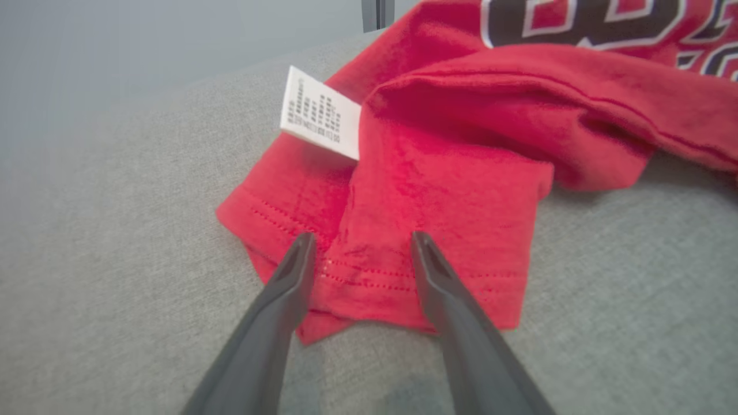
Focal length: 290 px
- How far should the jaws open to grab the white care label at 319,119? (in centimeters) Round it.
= 3
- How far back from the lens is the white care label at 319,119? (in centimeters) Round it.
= 10
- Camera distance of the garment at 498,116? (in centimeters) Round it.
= 10
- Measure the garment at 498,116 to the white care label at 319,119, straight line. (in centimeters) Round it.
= 6
